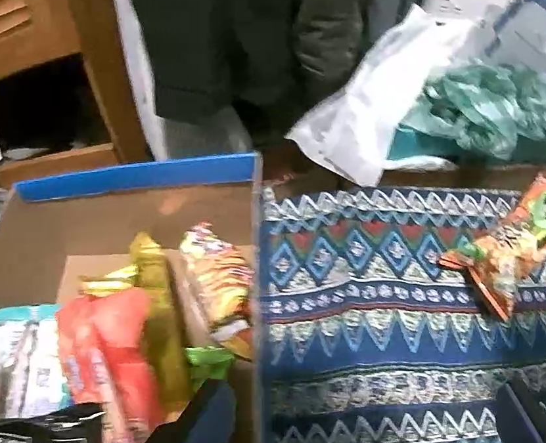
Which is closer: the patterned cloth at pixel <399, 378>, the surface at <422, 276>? The patterned cloth at pixel <399, 378>.
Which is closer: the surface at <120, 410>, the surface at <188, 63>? The surface at <120, 410>.
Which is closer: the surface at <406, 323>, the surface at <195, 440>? The surface at <195, 440>.
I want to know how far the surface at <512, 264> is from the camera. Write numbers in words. Two hundred seventy-eight millimetres.
